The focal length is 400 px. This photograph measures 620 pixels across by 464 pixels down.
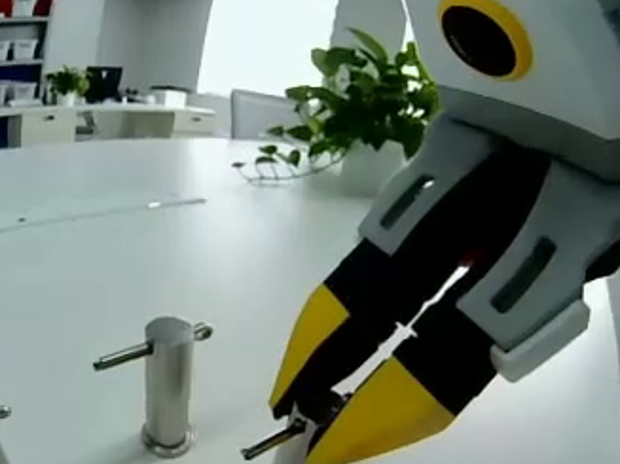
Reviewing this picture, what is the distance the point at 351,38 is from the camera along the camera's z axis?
285.3 centimetres

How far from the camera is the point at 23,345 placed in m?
0.191

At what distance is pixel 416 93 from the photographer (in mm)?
768

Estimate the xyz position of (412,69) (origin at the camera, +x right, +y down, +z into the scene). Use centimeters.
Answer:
(23.4, -36.9, 82.9)

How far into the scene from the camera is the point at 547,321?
9.1 cm

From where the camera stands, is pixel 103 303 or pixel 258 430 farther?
pixel 103 303

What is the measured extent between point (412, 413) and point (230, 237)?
358 millimetres

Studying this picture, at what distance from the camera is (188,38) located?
177.01 inches

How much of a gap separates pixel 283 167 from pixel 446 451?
818 mm

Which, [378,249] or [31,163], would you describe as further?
[31,163]

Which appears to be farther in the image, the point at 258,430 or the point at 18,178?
the point at 18,178

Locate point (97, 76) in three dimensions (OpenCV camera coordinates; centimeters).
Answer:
(-182.7, -152.4, 312.0)

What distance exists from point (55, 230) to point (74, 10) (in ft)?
18.253

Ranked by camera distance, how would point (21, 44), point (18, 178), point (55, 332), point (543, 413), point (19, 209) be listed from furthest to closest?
point (21, 44) > point (18, 178) > point (19, 209) > point (543, 413) > point (55, 332)

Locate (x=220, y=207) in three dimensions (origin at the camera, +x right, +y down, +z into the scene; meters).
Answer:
(-0.121, -0.036, 0.544)

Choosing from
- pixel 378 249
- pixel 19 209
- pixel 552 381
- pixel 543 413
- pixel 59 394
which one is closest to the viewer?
pixel 378 249

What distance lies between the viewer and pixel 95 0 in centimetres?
429.5

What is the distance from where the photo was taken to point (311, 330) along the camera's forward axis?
0.431 feet

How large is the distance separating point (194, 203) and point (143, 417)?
15.48 inches

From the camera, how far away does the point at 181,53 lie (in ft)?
15.101

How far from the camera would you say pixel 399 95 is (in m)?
0.769

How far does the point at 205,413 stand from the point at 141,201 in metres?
0.383

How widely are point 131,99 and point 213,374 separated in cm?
387.7
